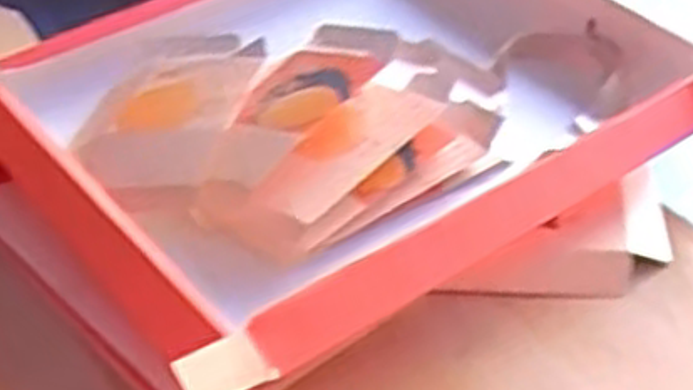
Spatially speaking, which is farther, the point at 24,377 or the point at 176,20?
the point at 176,20

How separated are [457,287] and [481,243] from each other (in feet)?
0.099

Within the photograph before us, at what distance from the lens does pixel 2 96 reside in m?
0.787

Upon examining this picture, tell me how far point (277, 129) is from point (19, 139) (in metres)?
0.182

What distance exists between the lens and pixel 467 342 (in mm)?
649

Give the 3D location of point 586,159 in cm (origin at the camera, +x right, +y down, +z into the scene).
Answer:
(15.4, -2.3, 71.7)

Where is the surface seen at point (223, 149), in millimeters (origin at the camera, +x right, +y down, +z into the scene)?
(-78, -29, 706)

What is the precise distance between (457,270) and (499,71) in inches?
9.53

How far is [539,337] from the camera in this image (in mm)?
658

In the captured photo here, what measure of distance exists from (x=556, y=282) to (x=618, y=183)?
0.257ft

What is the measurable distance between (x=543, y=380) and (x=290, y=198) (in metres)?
0.180

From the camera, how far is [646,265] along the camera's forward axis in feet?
2.316

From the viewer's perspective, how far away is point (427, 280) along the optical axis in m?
0.634

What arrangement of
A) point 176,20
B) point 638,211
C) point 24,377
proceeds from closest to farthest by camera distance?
1. point 24,377
2. point 638,211
3. point 176,20

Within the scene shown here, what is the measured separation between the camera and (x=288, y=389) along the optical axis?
2.046 feet

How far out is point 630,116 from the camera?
73.9 cm

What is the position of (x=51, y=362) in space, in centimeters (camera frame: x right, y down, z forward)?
(-16.9, 9.5, 64.4)

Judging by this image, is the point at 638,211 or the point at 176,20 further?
the point at 176,20

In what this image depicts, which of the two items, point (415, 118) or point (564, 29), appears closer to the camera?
point (415, 118)

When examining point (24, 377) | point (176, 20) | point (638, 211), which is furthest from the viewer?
point (176, 20)

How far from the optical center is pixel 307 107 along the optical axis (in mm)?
721

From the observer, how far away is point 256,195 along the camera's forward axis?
669 millimetres

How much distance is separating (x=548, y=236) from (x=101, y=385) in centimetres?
28.2
